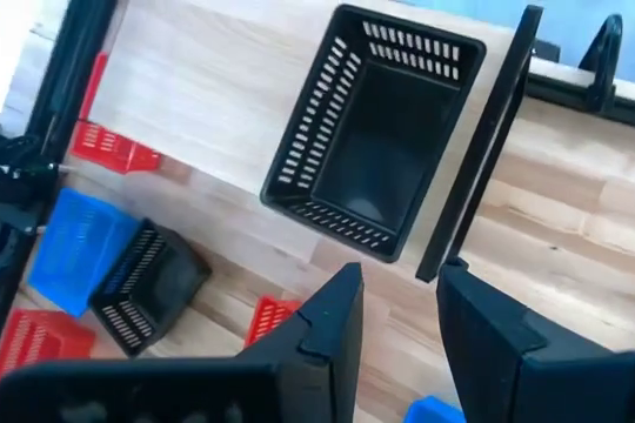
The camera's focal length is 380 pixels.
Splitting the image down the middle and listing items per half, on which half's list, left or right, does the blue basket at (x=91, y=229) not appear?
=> Right
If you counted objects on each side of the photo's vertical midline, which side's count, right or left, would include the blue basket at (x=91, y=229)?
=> Left
